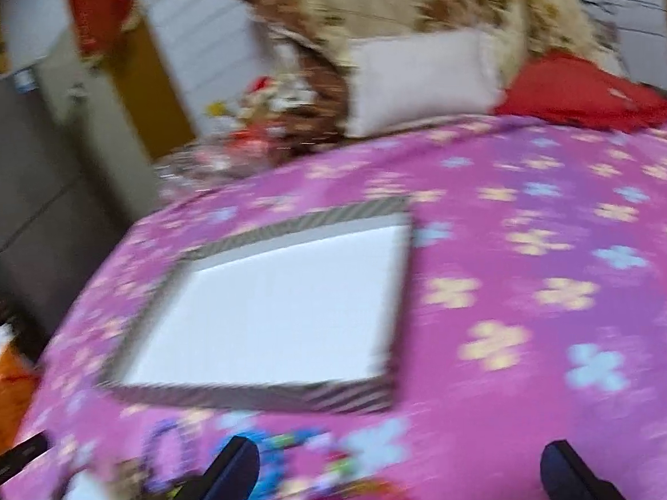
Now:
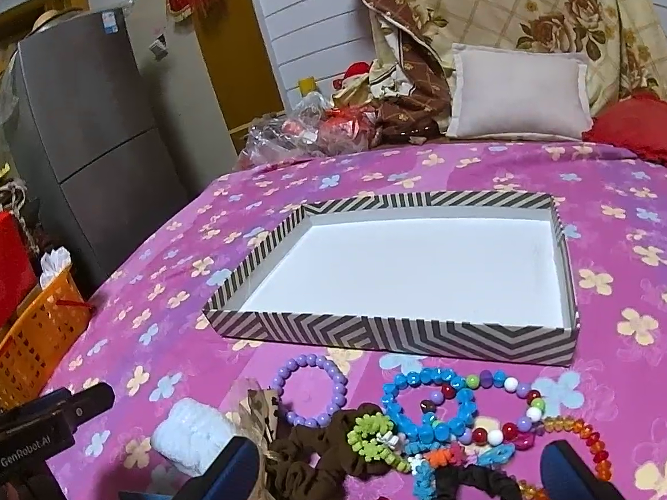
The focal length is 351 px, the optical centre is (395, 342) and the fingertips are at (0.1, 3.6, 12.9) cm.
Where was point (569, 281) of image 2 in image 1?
[384, 312]
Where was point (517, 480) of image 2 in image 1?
out of view
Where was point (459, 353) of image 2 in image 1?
[282, 408]
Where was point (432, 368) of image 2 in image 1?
[253, 428]
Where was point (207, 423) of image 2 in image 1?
[91, 494]
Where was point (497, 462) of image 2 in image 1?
out of view
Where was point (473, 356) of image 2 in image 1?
[294, 410]
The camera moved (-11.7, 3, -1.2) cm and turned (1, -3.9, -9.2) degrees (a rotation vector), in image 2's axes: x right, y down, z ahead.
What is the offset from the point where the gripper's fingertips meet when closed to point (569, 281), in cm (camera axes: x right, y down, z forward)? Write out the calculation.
In image 1: (384, 312)
Lens distortion: too large to triangulate
Depth by eye: about 24.4 cm
Right of the camera: about 13.5 cm
Down from the camera: about -4.7 cm
Offset = (right, down, depth) - fingertips = (13.5, -4.7, 24.4) - (0.1, 3.6, 12.9) = (13.4, -8.3, 11.5) cm
If I closed now, would that point be between the fingertips? no
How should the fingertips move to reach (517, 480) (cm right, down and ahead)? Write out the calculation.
In image 1: out of view, so can't triangulate
Depth by eye: about 18.0 cm
Right of the camera: about 7.0 cm
Down from the camera: about 7.9 cm
Offset = (right, down, depth) - fingertips = (7.0, 7.9, 18.0) - (0.1, 3.6, 12.9) = (6.9, 4.3, 5.1) cm
If I closed now, would that point be between the fingertips? no
